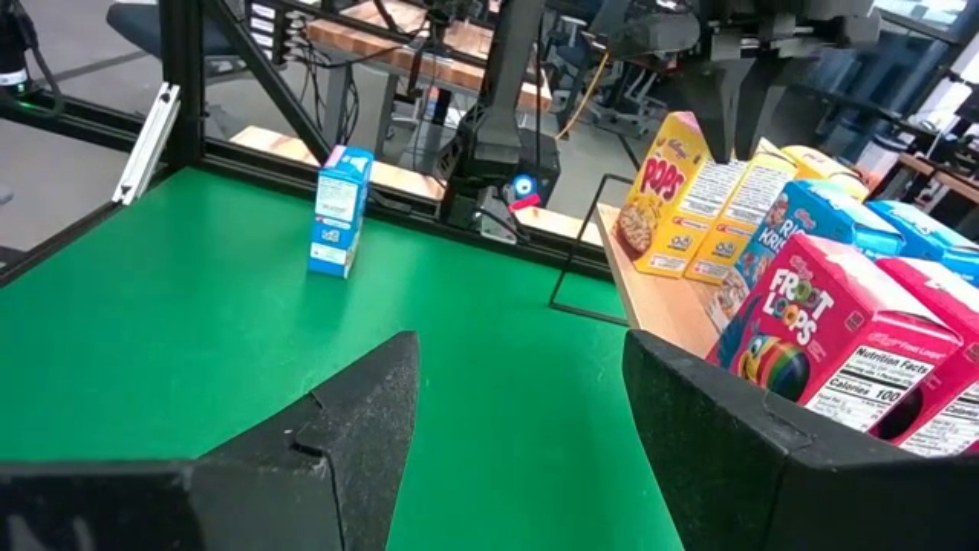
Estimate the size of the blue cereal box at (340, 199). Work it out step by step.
Physical span: about 13.2 cm
Opposite edges: (326, 272), (350, 149)
Span in pixels = sqrt((350 - 326)^2 + (272 - 149)^2) = 125 px
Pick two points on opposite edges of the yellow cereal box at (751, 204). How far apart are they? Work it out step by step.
Physical span: about 12.3 cm
Opposite edges: (706, 281), (781, 153)
Span in pixels = sqrt((781 - 706)^2 + (281 - 153)^2) = 148 px
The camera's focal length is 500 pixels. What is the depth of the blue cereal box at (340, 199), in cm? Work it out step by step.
Depth = focal length * physical span / span in pixels = 500 * 13.2 / 125 = 52.8 cm
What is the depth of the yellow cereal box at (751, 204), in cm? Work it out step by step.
Depth = focal length * physical span / span in pixels = 500 * 12.3 / 148 = 41.6 cm
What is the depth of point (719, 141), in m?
0.359
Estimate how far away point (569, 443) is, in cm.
44.8
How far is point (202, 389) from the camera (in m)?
0.386
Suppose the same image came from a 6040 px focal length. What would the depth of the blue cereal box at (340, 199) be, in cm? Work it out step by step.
Depth = focal length * physical span / span in pixels = 6040 * 13.2 / 125 = 637.8 cm
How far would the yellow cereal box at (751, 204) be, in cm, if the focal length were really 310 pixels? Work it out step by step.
Depth = focal length * physical span / span in pixels = 310 * 12.3 / 148 = 25.8 cm
